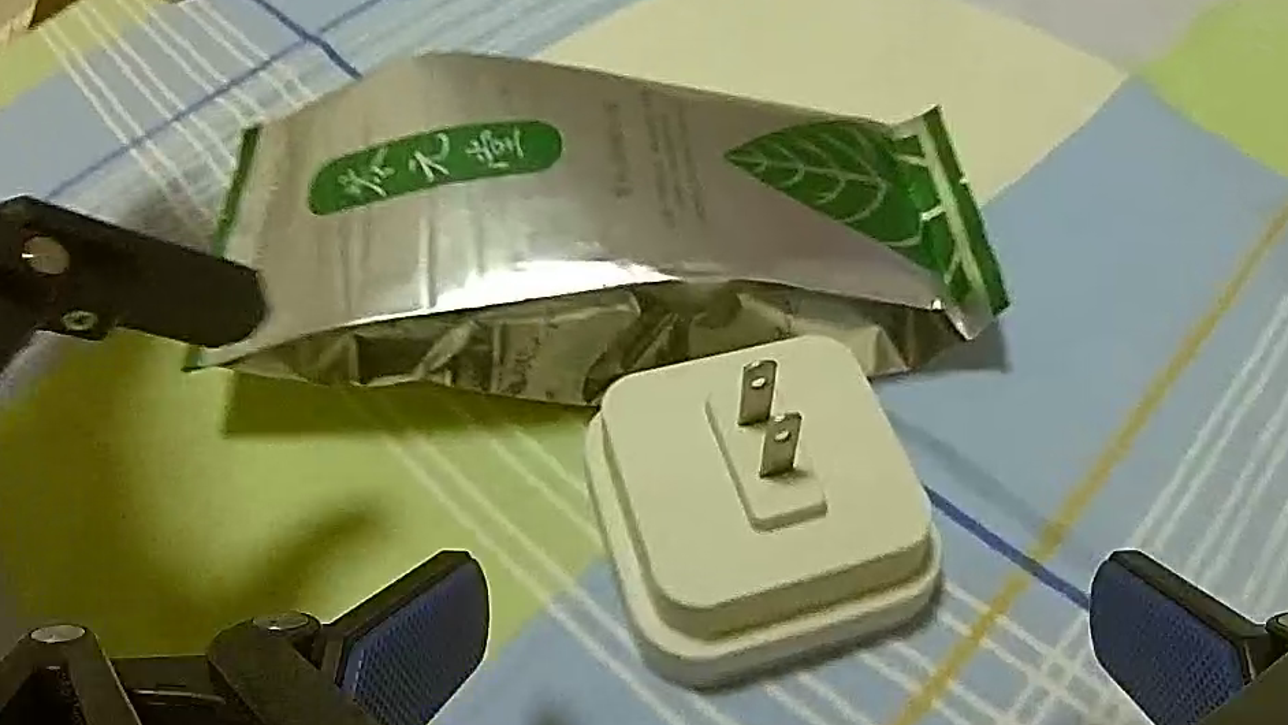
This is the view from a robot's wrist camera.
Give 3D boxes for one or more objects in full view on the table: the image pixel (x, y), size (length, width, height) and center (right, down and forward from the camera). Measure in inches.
1. white power adapter: [760, 509]; [2.3, 2.3, 1.4]; [0.8, 1.1, 7.8] in

